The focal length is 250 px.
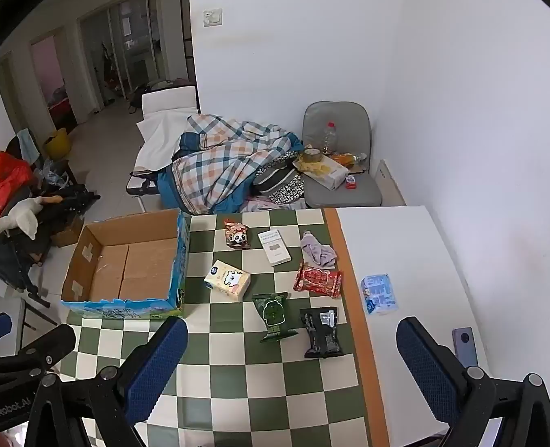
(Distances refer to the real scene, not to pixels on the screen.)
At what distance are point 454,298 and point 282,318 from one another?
496mm

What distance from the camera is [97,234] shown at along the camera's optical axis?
62.8cm

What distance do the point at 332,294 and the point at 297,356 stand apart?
167 mm

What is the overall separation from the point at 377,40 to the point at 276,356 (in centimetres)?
139.0

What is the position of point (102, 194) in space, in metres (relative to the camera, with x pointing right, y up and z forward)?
(-1.629, 0.311, 1.946)

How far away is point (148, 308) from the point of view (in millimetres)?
478

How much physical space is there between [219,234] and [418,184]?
793 millimetres

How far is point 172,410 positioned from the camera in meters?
0.393

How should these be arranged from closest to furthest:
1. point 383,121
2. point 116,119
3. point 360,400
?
1. point 360,400
2. point 383,121
3. point 116,119

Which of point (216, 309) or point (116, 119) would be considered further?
point (116, 119)

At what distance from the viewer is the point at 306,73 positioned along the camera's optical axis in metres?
1.128

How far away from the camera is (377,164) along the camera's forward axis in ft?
4.256

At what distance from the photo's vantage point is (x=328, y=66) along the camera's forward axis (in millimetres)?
1086

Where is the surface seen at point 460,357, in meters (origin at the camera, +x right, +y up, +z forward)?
(0.465, -0.328, 0.435)

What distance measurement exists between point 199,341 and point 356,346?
14.06 inches

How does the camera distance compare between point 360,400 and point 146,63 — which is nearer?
point 360,400

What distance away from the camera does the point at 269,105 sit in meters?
1.269

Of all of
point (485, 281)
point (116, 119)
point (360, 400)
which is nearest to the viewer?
point (360, 400)

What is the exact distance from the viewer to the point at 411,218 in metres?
0.747

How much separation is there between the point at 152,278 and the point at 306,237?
42.6cm

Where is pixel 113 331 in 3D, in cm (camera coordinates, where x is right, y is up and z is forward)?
(-42.3, -26.3, 50.4)

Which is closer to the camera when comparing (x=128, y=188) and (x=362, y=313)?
(x=362, y=313)

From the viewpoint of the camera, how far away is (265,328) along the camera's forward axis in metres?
0.527
